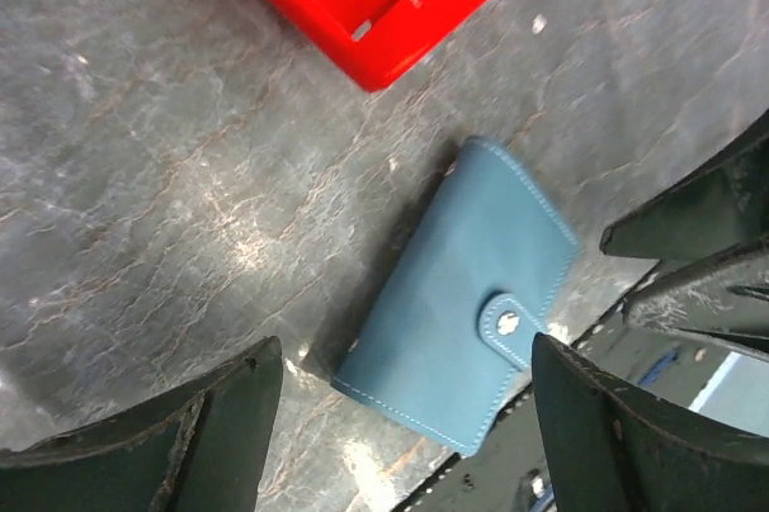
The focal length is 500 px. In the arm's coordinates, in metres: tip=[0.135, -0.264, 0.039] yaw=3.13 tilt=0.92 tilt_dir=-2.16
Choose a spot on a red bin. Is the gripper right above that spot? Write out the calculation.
Red bin: at (374, 28)
Spot straight below the gripper: (376, 341)
Error right in the image ≈ -0.013 m
Error up in the image ≈ 0.088 m
Image right, in the arm's axes = (cos(yaw), sin(yaw)) = (cos(3.13), sin(3.13)) = (-1.000, 0.012)
Image up, in the arm's axes = (-sin(yaw), cos(yaw)) = (-0.012, -1.000)
Move = error right × image right + error up × image up = -0.013 × (-1.000, 0.012) + 0.088 × (-0.012, -1.000) = (0.012, -0.088) m
Target = tip + move = (0.135, -0.264) + (0.012, -0.088) = (0.147, -0.352) m
Length of the move = √(0.012² + (-0.088)²) = 0.089 m
Lined up (within 0.02 m)? 0.089 ≥ 0.02, so no
